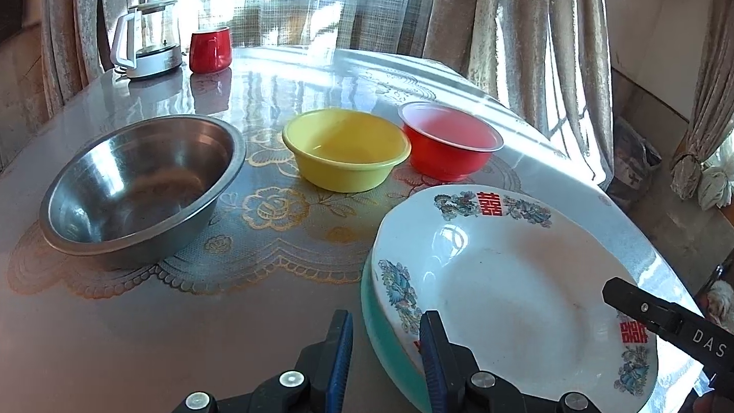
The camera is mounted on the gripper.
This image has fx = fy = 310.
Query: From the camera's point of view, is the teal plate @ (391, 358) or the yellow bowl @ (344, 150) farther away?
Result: the yellow bowl
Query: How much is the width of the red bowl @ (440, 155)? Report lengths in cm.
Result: 8.9 cm
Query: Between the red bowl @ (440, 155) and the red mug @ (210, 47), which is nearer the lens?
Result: the red bowl
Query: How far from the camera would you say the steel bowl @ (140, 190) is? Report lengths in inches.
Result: 8.6 in
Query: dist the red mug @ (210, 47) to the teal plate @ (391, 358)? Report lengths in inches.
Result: 23.6 in
